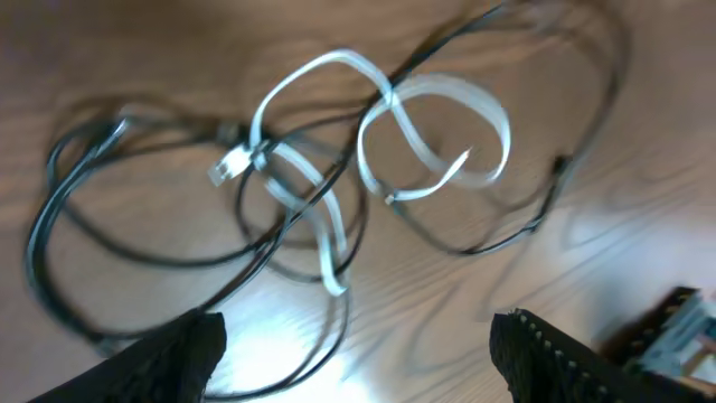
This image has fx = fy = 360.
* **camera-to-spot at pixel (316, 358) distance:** 0.29 metres
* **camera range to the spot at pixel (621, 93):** 0.47 metres
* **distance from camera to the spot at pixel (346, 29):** 0.30 metres
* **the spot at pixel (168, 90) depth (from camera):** 0.24 metres
